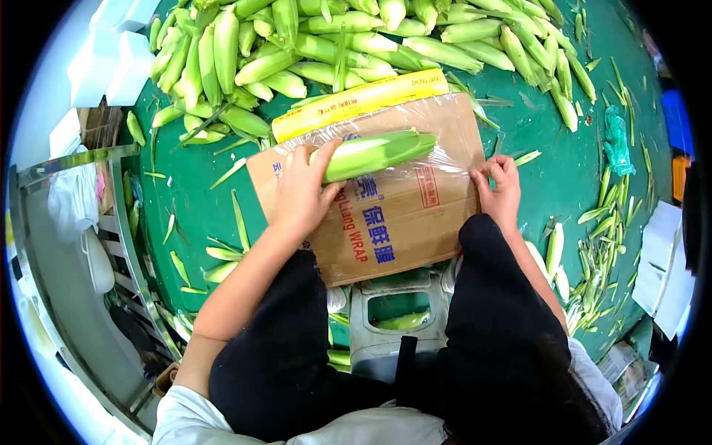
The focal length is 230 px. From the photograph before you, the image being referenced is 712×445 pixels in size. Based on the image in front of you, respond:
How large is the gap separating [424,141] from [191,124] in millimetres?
623

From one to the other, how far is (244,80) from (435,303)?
0.727 m

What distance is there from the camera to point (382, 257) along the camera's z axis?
0.425 m

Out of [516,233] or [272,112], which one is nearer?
[516,233]

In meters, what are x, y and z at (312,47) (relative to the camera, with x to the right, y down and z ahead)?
(-0.090, -0.386, 0.400)

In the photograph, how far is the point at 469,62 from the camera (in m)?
0.437

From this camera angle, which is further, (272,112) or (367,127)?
(272,112)

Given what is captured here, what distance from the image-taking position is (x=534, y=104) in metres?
0.468

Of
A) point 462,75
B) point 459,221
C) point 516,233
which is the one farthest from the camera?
point 462,75

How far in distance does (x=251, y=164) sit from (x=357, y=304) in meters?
0.429

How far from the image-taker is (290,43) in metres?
0.348

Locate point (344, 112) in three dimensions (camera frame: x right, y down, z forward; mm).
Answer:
(-18, -231, 458)

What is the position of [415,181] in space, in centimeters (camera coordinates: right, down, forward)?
(10.9, -6.4, 38.1)

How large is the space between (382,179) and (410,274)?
36.5cm

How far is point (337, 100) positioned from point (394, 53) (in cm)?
19.5

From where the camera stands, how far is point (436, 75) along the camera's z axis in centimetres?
40.8

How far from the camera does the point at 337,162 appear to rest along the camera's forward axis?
12.80 inches

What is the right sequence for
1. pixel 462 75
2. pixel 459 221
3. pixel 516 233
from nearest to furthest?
pixel 516 233, pixel 459 221, pixel 462 75

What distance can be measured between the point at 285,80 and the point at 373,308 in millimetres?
728

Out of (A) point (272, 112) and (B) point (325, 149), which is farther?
(A) point (272, 112)

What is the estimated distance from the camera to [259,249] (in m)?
0.301

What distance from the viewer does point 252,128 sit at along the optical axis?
1.792 ft

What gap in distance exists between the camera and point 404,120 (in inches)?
13.93
